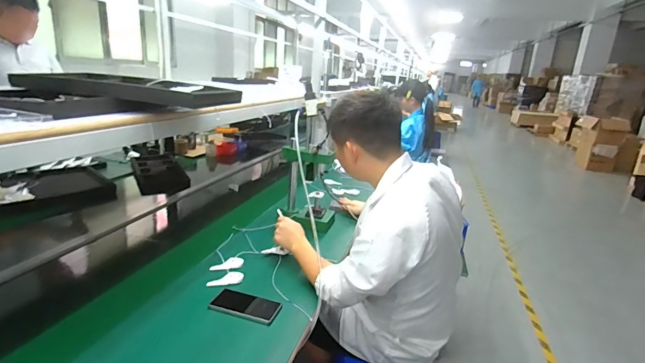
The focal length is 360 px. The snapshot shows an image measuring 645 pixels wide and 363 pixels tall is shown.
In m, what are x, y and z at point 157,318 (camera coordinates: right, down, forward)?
(-0.373, 0.308, 0.815)

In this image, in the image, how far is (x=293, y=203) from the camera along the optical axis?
1401 mm

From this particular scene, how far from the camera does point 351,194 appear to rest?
69.27 inches

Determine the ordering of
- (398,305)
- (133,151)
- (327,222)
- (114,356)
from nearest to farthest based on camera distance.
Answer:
(114,356) → (398,305) → (327,222) → (133,151)

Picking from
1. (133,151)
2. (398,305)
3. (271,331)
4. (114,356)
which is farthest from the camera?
(133,151)

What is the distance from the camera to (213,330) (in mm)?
805

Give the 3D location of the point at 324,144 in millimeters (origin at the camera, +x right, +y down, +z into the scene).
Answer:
(8, -132, 1275)

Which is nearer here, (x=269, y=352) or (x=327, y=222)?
(x=269, y=352)

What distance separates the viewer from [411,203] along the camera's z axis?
843mm

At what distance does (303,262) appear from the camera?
3.314ft

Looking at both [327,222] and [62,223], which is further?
[62,223]

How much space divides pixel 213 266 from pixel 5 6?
5.577 feet

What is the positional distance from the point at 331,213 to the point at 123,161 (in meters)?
1.322

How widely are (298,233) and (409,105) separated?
1.760 metres

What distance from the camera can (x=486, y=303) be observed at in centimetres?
224.5

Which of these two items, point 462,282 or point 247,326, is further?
point 462,282

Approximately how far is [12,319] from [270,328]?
3.878ft

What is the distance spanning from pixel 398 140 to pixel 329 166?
1.170m

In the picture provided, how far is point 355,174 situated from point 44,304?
56.76 inches

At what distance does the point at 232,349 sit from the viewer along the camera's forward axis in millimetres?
759

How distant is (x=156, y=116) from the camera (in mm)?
825

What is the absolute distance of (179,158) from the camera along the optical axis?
224.8 cm

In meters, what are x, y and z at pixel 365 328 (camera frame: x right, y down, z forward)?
(0.126, 0.431, 1.061)
